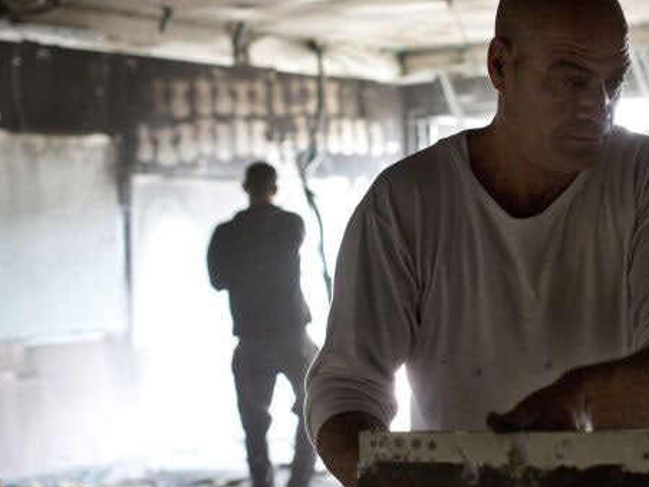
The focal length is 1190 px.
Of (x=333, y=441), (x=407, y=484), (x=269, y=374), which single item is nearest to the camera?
(x=407, y=484)

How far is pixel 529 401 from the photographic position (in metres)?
1.32

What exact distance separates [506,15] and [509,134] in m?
0.18

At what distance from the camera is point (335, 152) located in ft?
35.1

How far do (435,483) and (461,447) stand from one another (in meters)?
0.06

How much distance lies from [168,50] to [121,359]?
2.41m

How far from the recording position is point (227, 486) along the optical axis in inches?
293

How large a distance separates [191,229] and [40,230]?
1.37m

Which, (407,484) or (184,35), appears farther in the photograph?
(184,35)

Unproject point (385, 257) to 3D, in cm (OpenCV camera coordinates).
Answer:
(9, 2, 177)

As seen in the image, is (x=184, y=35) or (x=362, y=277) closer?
(x=362, y=277)

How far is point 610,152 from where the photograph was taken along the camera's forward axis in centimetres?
175

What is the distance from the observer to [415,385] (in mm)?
1829

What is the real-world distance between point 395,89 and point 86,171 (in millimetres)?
3774

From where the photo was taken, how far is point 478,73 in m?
10.8

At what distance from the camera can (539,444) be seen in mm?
1240

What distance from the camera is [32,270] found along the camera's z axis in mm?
8277

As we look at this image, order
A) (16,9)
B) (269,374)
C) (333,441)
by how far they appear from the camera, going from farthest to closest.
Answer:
(16,9)
(269,374)
(333,441)

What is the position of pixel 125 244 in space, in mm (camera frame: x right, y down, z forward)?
(-1444, 11, 8869)

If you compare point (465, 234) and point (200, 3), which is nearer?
point (465, 234)

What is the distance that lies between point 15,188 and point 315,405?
6.85 meters

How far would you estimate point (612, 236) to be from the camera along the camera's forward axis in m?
1.72

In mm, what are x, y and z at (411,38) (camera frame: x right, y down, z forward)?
(758, -1792, 10341)
